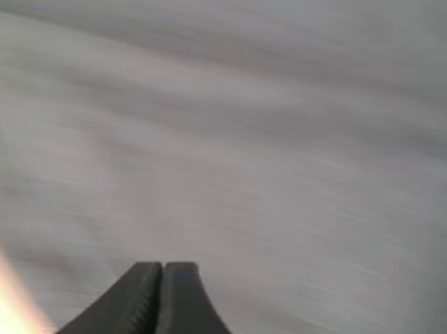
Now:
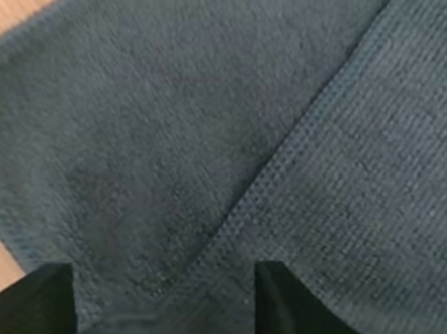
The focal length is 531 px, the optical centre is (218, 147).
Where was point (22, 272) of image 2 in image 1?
out of view
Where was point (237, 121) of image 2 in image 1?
out of view
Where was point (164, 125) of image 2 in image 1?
out of view
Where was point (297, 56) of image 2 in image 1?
out of view
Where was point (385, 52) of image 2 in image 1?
out of view
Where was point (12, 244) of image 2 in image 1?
out of view
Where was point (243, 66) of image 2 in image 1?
out of view
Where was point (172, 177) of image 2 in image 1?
out of view
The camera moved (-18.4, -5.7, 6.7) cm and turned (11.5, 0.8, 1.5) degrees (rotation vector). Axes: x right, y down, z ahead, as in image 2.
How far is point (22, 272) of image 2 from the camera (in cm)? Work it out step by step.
Same point in image 1: out of view, so can't triangulate
Depth by eye ≈ 14.3 cm
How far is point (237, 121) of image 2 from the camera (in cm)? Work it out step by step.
Same point in image 1: out of view, so can't triangulate
Depth by eye ≈ 14.8 cm
